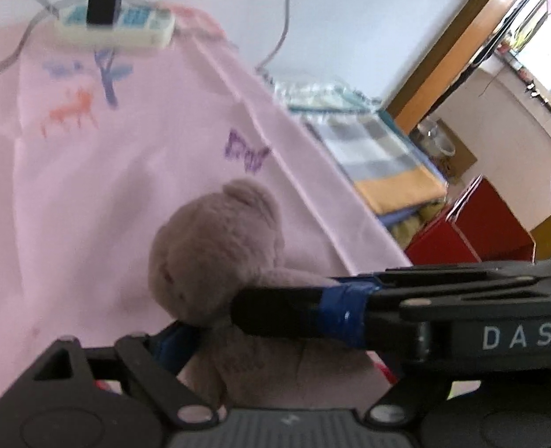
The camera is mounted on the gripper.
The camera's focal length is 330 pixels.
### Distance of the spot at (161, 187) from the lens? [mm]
254 mm

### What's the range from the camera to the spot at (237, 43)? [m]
0.612 m

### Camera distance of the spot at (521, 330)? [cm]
6.2 cm

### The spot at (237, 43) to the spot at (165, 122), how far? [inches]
16.5 in

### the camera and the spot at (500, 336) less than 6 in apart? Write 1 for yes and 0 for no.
1

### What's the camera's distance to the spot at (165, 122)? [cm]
30.1 cm

